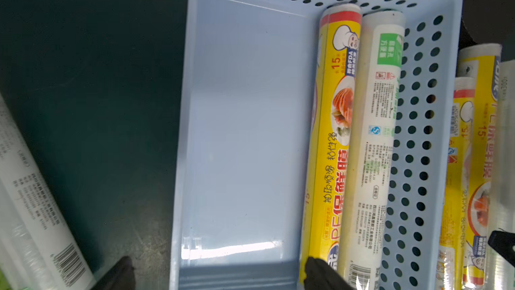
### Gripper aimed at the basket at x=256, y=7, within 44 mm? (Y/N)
N

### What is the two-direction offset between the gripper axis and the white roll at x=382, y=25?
Right 164 mm, up 87 mm

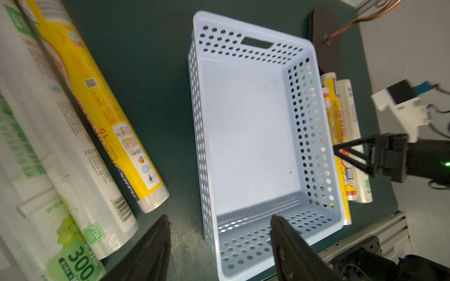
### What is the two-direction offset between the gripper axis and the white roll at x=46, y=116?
Left 188 mm, up 32 mm

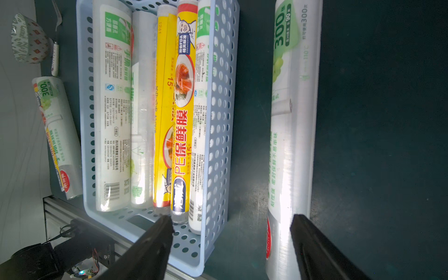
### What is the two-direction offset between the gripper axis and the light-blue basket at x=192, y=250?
Left 50 mm, down 124 mm

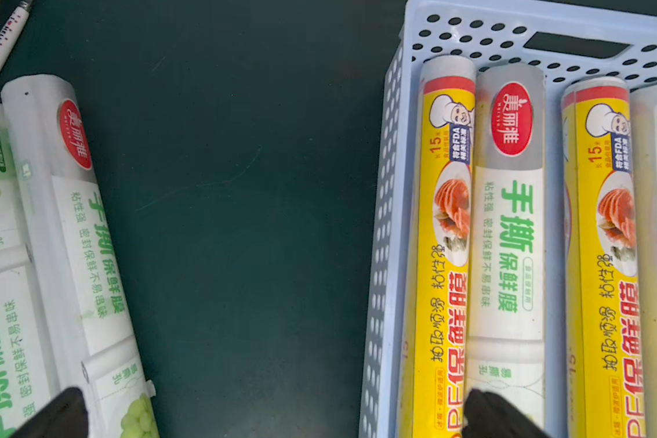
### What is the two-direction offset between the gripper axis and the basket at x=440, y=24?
Right 107 mm, up 67 mm

